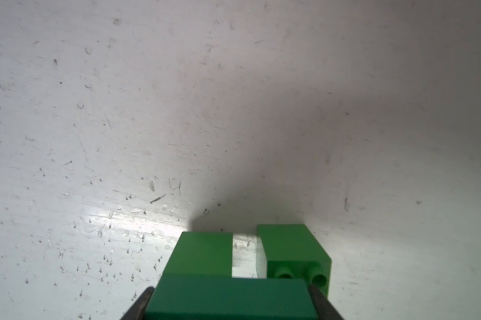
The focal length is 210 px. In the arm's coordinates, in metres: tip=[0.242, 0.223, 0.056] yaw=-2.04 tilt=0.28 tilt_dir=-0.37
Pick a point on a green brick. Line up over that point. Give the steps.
Green brick: pixel (290, 253)
Spot straight below the gripper: (234, 243)
Error right in the picture ~ 0.028 m
Error up in the picture ~ 0.014 m (measured parallel to the ground, though from here the point appears below the landing spot)
Picture right, in the arm's axes = (cos(yaw), sin(yaw)) = (cos(-2.04), sin(-2.04)) = (-0.452, -0.892)
Picture up, in the arm's axes = (-sin(yaw), cos(yaw)) = (0.892, -0.452)
Move = error right * picture right + error up * picture up = 0.028 * (-0.452, -0.892) + 0.014 * (0.892, -0.452) = (0.000, -0.031) m
New position = tip + move = (0.242, 0.223) + (0.000, -0.031) = (0.242, 0.192) m
Length of the move = sqrt(0.000**2 + (-0.031)**2) = 0.031 m
Already lined up (within 0.02 m)? 0.031 >= 0.02, so no
